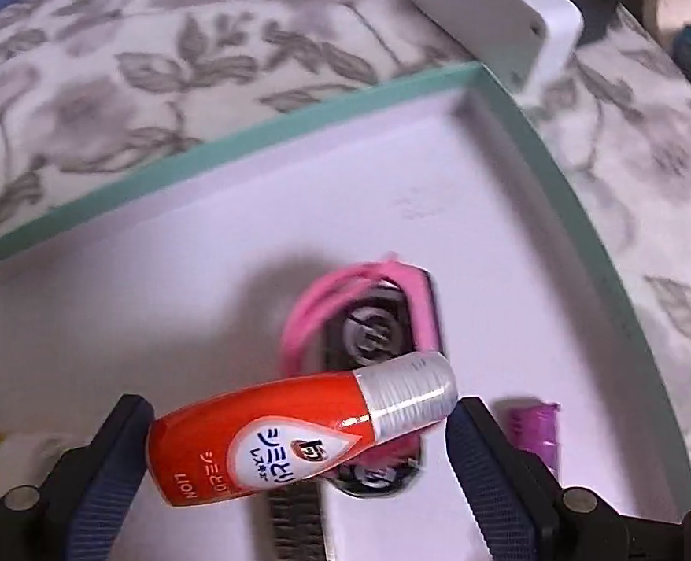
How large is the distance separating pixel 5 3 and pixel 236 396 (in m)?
0.373

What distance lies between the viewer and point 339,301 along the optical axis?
0.484ft

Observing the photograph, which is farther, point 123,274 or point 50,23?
point 50,23

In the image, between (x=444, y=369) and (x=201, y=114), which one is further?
(x=201, y=114)

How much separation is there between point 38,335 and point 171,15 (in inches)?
7.63

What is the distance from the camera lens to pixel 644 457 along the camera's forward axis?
0.512 ft

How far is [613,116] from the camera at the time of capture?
213 millimetres

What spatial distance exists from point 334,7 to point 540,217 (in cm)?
15.8

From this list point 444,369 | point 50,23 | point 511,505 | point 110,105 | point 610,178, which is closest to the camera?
point 511,505

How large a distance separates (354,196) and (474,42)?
0.107 metres

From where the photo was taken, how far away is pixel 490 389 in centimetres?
17.1

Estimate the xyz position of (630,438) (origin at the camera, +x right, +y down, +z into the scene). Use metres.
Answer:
(0.114, 0.062, 0.161)

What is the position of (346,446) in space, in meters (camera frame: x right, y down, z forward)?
(0.001, 0.039, 0.109)

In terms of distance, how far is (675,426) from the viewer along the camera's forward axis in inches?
5.41

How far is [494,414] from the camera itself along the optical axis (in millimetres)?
168

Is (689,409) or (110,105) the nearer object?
(689,409)

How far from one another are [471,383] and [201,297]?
0.109m

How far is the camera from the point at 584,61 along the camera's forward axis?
0.740ft

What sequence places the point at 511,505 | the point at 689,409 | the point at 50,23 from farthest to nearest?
the point at 50,23 > the point at 689,409 > the point at 511,505

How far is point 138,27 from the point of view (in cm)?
23.9

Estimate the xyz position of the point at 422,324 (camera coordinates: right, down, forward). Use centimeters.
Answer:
(2.2, 1.2, 13.5)

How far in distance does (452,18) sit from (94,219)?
199 mm

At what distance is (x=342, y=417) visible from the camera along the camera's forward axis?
10.8 centimetres
